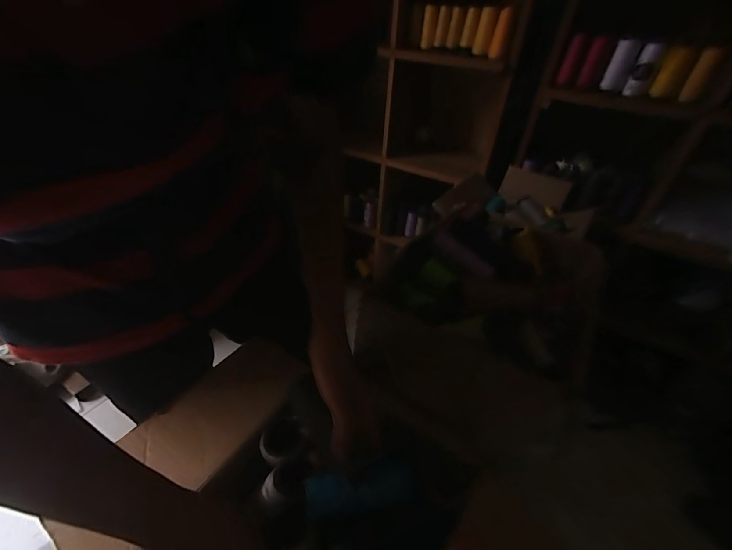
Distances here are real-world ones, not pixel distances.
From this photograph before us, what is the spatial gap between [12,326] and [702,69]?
114.9 centimetres

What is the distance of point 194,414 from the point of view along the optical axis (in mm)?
388

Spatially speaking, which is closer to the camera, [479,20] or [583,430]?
[479,20]

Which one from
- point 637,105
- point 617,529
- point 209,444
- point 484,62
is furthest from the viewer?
point 617,529

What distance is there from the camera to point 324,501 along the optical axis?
0.341 m

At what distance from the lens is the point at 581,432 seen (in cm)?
118.5

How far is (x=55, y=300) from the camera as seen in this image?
327mm

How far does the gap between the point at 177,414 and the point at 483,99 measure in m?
1.010

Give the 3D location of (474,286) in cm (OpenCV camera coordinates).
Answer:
(15.4, 1.6, 46.7)

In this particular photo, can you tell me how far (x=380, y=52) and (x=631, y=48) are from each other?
0.642 meters

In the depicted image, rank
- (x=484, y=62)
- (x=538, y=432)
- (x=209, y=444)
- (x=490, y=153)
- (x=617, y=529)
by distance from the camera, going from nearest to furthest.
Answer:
(x=209, y=444) < (x=484, y=62) < (x=490, y=153) < (x=617, y=529) < (x=538, y=432)

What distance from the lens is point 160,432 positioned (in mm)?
364

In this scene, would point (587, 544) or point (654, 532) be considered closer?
point (654, 532)

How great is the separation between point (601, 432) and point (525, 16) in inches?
50.07

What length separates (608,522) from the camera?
1107 millimetres

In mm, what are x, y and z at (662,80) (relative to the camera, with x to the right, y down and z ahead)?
(593, -389, 659)

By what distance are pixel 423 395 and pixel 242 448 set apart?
25.9cm

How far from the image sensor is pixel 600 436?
113.6 cm

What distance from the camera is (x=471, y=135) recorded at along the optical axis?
1004 millimetres

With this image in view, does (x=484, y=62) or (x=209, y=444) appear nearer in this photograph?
(x=209, y=444)

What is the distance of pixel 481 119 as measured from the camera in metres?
0.957

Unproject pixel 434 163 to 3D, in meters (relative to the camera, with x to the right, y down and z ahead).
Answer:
(0.241, -0.393, 1.164)

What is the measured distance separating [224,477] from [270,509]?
0.189 ft
